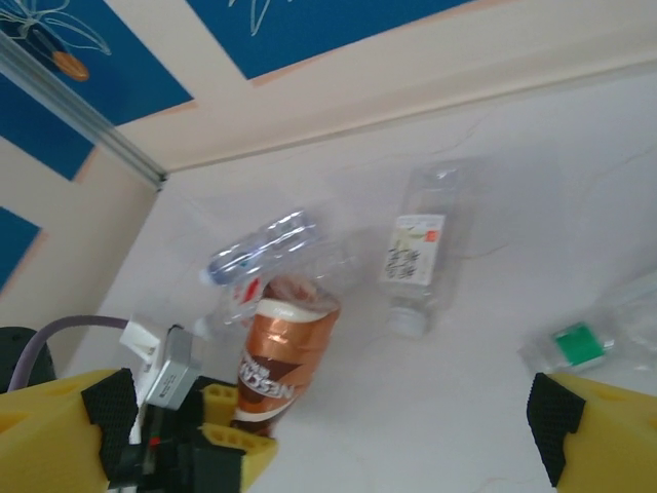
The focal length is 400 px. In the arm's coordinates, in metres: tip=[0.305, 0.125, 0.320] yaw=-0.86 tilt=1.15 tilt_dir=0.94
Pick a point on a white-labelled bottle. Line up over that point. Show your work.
White-labelled bottle: at (419, 250)
Where the gripper would land: below the image
Gap right in the image ≈ -0.029 m
Gap up in the image ≈ 0.213 m
Image right, in the arm's axes = (cos(yaw), sin(yaw)) = (cos(-0.86), sin(-0.86)) = (0.652, -0.758)
Image up, in the arm's axes = (-sin(yaw), cos(yaw)) = (0.758, 0.652)
Move = gap right × image right + gap up × image up = -0.029 × (0.652, -0.758) + 0.213 × (0.758, 0.652) = (0.143, 0.161) m
Target = tip + move = (0.305, 0.125) + (0.143, 0.161) = (0.448, 0.286) m
Length of the move = √(0.143² + 0.161²) = 0.215 m
Lined up to begin with (within 0.02 m)? 0.215 ≥ 0.02, so no
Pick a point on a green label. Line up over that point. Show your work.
Green label: at (581, 343)
Where the gripper would land: below the image
Gap right in the image ≈ 0.080 m
Gap up in the image ≈ 0.092 m
Image right, in the arm's axes = (cos(yaw), sin(yaw)) = (cos(-0.86), sin(-0.86)) = (0.652, -0.758)
Image up, in the arm's axes = (-sin(yaw), cos(yaw)) = (0.758, 0.652)
Move = gap right × image right + gap up × image up = 0.080 × (0.652, -0.758) + 0.092 × (0.758, 0.652) = (0.122, -0.001) m
Target = tip + move = (0.305, 0.125) + (0.122, -0.001) = (0.427, 0.124) m
Length of the move = √(0.122² + (-0.001)²) = 0.122 m
Lined up to begin with (within 0.02 m)? 0.122 ≥ 0.02, so no
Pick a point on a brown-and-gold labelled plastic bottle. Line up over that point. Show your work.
Brown-and-gold labelled plastic bottle: at (286, 352)
Where the gripper would land: below the image
Gap right in the image ≈ -0.104 m
Gap up in the image ≈ 0.075 m
Image right, in the arm's axes = (cos(yaw), sin(yaw)) = (cos(-0.86), sin(-0.86)) = (0.652, -0.758)
Image up, in the arm's axes = (-sin(yaw), cos(yaw)) = (0.758, 0.652)
Move = gap right × image right + gap up × image up = -0.104 × (0.652, -0.758) + 0.075 × (0.758, 0.652) = (-0.011, 0.128) m
Target = tip + move = (0.305, 0.125) + (-0.011, 0.128) = (0.294, 0.253) m
Length of the move = √((-0.011)² + 0.128²) = 0.128 m
Lined up to begin with (within 0.02 m)? 0.128 ≥ 0.02, so no
